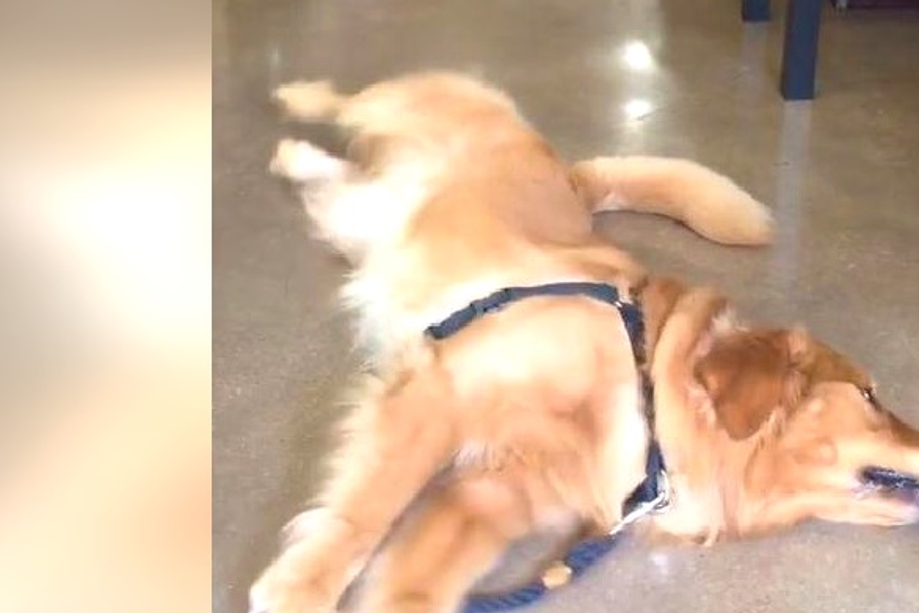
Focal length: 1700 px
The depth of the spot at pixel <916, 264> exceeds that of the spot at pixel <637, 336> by 0.48 m.
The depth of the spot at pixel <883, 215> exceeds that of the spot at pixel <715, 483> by 0.65 m.
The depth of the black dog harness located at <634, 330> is 1.80 m.
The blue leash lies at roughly 1.69 m from the camera.
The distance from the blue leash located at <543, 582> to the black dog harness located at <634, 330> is 0.29 m.
